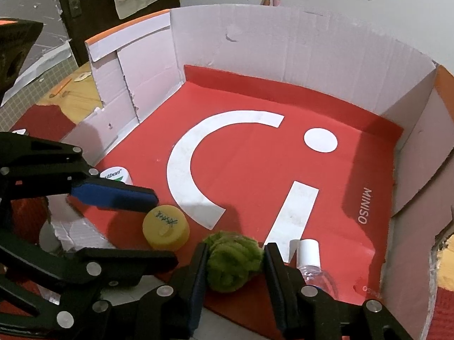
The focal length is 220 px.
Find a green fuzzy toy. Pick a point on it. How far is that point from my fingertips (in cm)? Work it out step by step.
Where the fingertips would meet: at (236, 254), depth ≈ 12.9 cm
Green fuzzy toy: at (235, 256), depth ≈ 10.4 cm
Forward = object depth - fingertip depth = 10.4 - 12.9 = -2.5 cm
Right of the fingertips ≈ -0.1 cm
Down from the fingertips ≈ -0.6 cm
Distance = √(forward² + right² + down²) = √((-2.5)² + (-0.1)² + (-0.6)²) = 2.6 cm
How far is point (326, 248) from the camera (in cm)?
13.2
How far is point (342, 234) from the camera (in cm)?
13.7
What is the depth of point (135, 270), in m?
0.094
